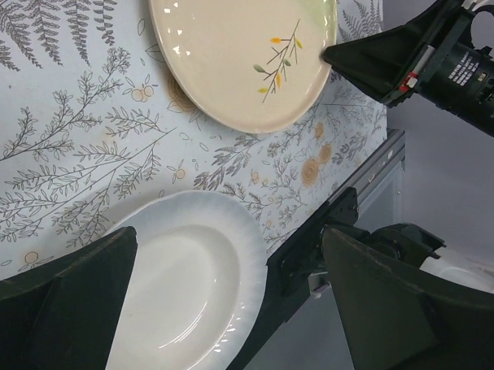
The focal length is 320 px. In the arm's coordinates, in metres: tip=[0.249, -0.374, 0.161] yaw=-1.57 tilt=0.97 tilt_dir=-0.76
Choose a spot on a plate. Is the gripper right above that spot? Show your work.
Plate: at (242, 58)
Going straight down, the gripper lands at: (103, 190)
Error right in the picture: about 0.145 m
Error up in the picture: about 0.113 m
Picture right, in the arm's axes = (cos(yaw), sin(yaw)) = (cos(-1.57), sin(-1.57)) = (0.001, -1.000)
Picture up, in the arm's axes = (-sin(yaw), cos(yaw)) = (1.000, 0.001)
Move = error right * picture right + error up * picture up = 0.145 * (0.001, -1.000) + 0.113 * (1.000, 0.001) = (0.113, -0.145) m
Goal = tip + move = (0.249, -0.374) + (0.113, -0.145) = (0.362, -0.519) m
Length of the move = sqrt(0.113^2 + (-0.145)^2) = 0.184 m
Lined up (within 0.02 m)? 0.184 >= 0.02, so no
